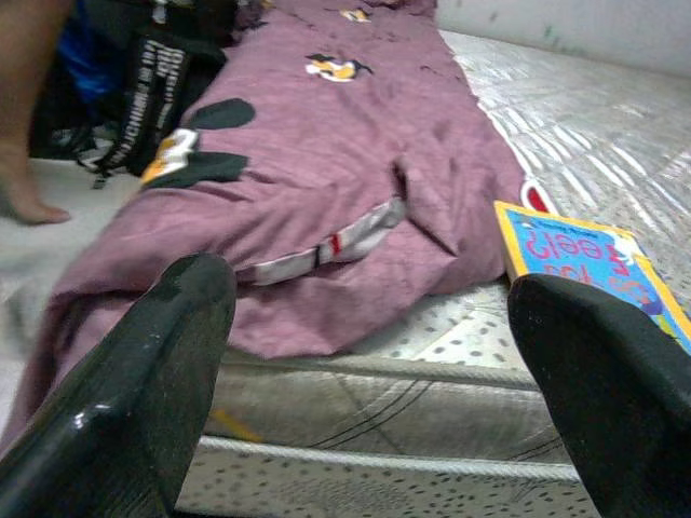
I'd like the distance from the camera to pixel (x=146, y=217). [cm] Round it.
It's 34 cm away.
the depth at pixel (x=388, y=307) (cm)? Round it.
28 cm, roughly.
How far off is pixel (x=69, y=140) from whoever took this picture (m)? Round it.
Looks like 1.13 m.
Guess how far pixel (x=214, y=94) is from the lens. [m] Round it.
It's roughly 0.59 m from the lens.
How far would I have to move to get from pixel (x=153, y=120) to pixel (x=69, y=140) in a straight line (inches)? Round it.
~10 in
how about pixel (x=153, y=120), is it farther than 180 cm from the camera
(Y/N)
N
